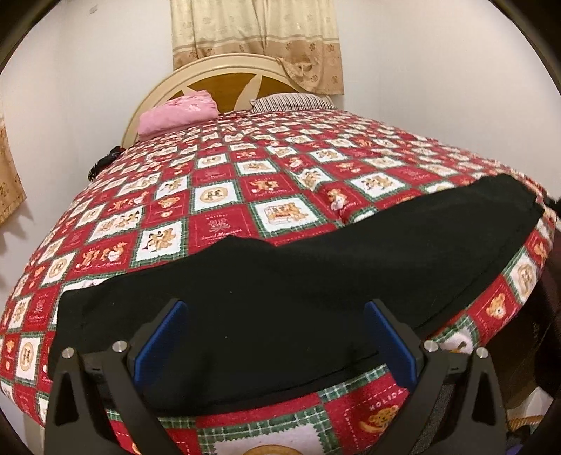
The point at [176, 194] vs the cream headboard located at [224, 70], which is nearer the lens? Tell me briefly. The point at [176, 194], by the look of it.
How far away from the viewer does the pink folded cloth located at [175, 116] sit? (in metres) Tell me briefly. Around 1.13 m.
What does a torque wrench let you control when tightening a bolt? How tightly it is turned
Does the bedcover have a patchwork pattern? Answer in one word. Yes
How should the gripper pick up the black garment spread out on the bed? Pinch a raised fold or edge of the fabric and lift it slowly so it doesn't drag the bedcover along.
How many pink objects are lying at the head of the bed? Just one
